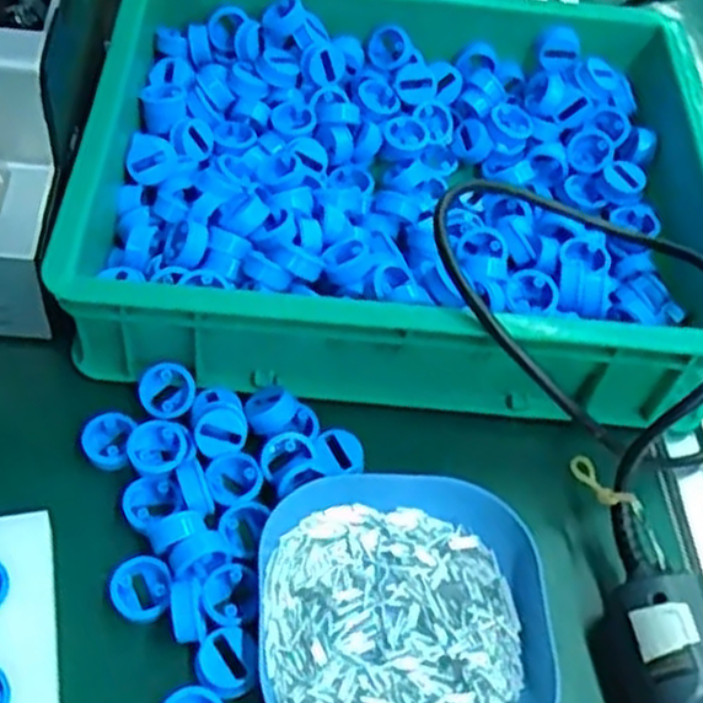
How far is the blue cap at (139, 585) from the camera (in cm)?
41.7
